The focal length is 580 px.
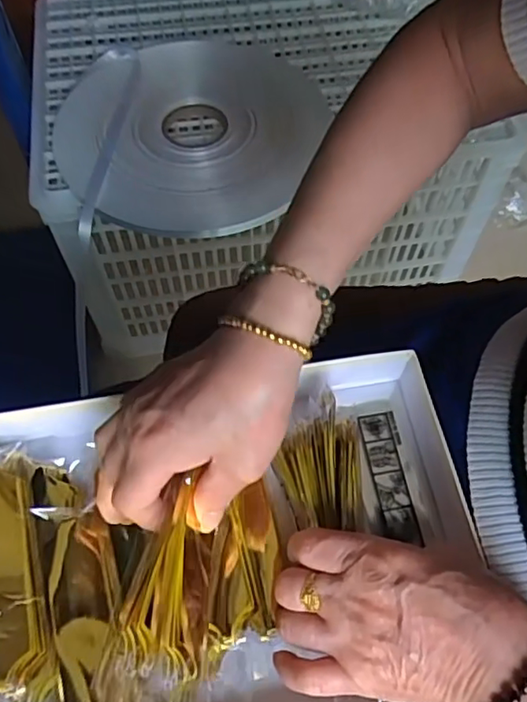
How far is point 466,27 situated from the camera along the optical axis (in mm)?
281

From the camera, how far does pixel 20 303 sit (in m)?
0.715

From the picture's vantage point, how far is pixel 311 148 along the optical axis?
80.5 cm

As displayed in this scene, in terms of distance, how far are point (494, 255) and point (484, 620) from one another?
111.5cm

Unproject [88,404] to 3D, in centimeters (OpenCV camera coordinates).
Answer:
(-10.3, 3.1, 34.5)

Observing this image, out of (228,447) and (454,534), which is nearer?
(228,447)

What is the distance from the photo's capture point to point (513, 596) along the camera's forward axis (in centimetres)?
26.7

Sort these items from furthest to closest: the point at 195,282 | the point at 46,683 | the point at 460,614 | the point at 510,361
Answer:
the point at 195,282, the point at 510,361, the point at 46,683, the point at 460,614

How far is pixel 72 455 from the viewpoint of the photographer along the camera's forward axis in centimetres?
38.2

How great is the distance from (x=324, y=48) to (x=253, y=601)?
856mm

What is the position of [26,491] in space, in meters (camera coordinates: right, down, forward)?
(-0.140, 0.083, 0.348)

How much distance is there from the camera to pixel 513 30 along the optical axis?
0.257 metres

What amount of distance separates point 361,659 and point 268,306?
0.559 ft

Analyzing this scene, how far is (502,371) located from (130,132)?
1.988 feet

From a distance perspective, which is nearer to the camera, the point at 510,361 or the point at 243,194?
the point at 510,361

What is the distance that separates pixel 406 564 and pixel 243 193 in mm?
530

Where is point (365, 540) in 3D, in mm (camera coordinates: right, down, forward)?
(51, 95, 290)

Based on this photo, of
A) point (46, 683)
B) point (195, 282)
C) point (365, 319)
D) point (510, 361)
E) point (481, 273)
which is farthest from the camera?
point (481, 273)

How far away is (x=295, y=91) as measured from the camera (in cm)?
85.7

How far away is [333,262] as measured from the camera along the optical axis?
0.905 ft

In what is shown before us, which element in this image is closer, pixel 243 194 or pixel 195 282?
pixel 243 194

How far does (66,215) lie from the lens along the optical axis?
2.475ft

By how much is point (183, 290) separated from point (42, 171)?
0.910ft
